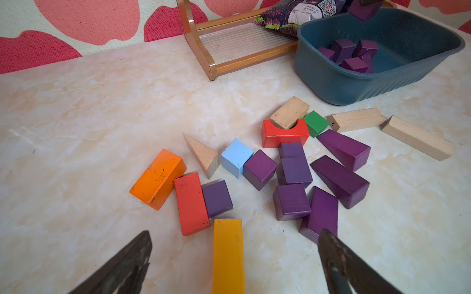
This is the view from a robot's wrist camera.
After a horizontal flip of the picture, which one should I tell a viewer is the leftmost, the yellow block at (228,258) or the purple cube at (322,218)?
The purple cube.

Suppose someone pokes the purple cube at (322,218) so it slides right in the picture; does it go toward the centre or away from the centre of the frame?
Away from the centre.

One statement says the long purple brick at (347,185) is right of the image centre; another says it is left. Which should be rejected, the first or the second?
The second.

